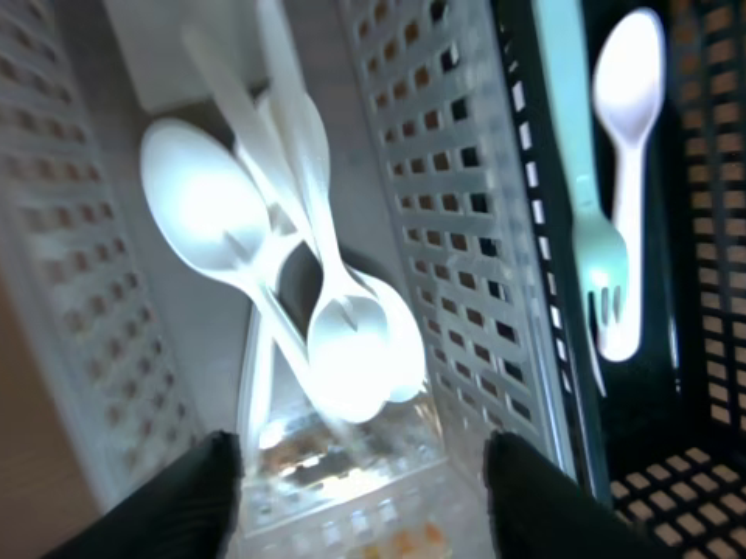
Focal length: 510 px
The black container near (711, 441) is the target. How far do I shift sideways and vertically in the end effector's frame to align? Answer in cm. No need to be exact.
right by 18 cm, down by 12 cm

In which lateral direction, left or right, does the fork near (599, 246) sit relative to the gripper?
right

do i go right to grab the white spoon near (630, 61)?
yes

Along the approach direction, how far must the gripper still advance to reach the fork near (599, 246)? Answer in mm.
141 mm

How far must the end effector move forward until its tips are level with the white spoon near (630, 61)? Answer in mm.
170 mm

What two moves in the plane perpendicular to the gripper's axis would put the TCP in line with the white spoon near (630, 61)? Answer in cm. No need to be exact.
right by 12 cm, up by 6 cm

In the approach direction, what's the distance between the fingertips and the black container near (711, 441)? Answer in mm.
124 mm

